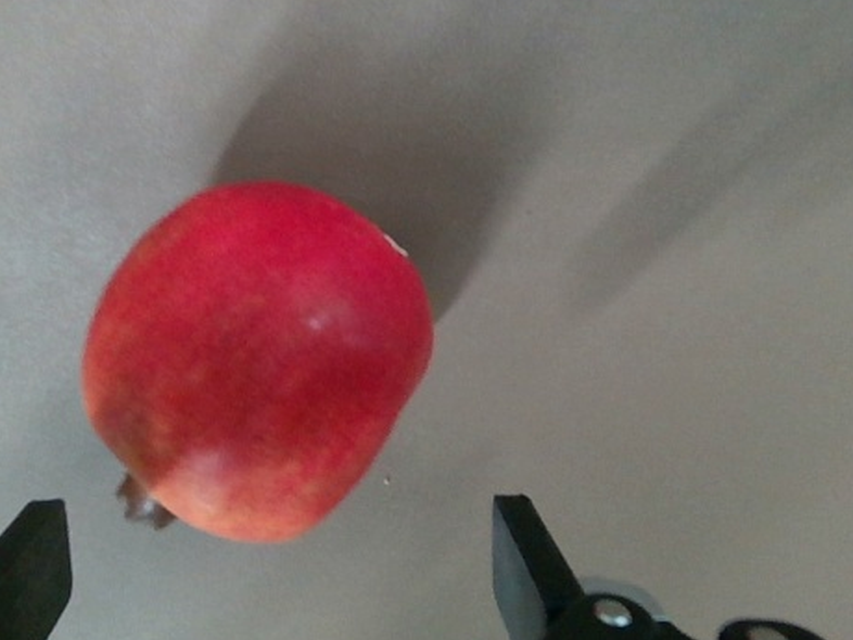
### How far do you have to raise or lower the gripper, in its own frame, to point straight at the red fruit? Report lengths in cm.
up by 4.6 cm

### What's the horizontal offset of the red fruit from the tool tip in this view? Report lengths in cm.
left by 0.2 cm

